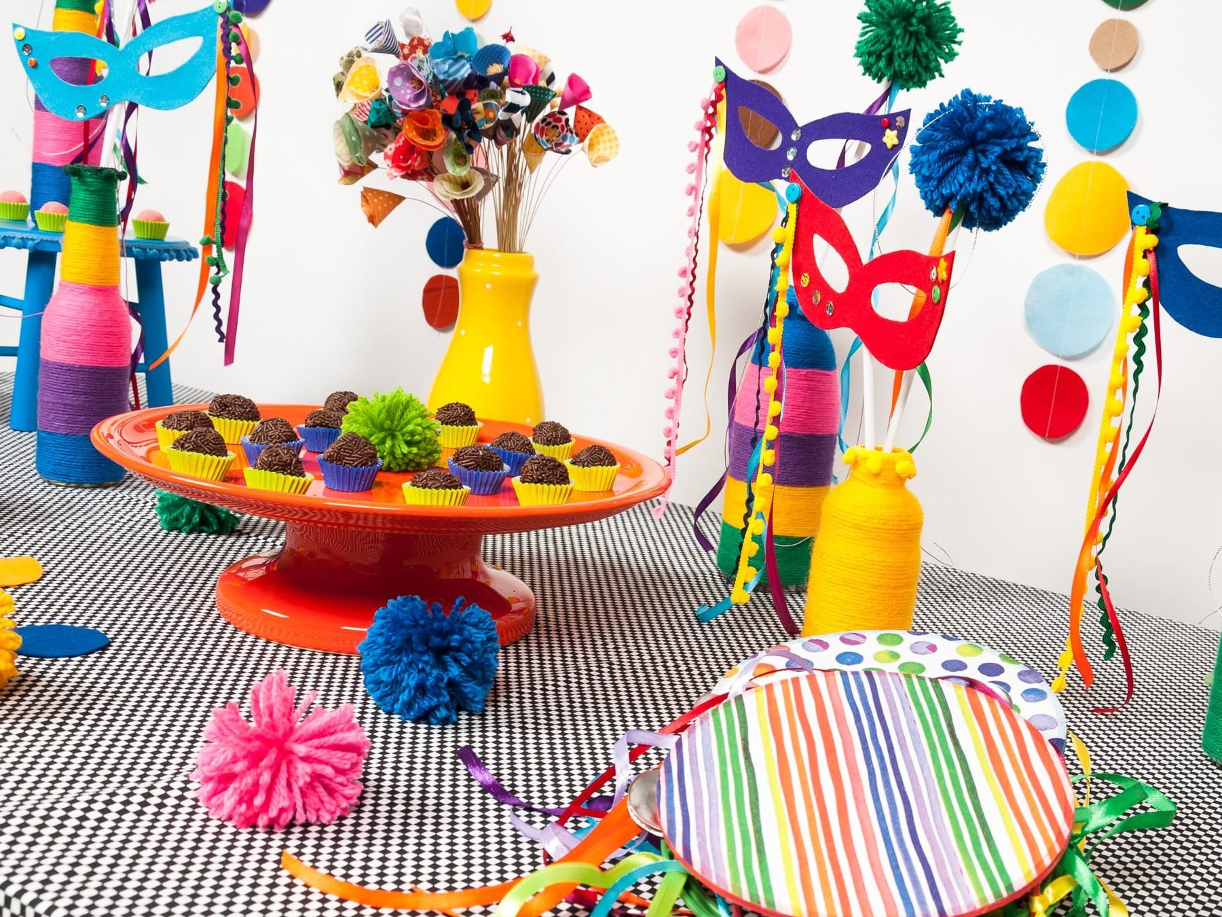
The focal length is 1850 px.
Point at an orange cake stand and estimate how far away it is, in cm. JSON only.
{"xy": [365, 537], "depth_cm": 106.4}
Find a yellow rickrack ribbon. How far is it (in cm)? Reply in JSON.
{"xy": [1104, 452], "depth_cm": 103.8}
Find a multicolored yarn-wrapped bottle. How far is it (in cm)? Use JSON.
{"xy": [83, 338], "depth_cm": 131.7}
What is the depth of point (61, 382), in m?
1.314
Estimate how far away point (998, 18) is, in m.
1.323
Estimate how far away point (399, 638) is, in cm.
96.5
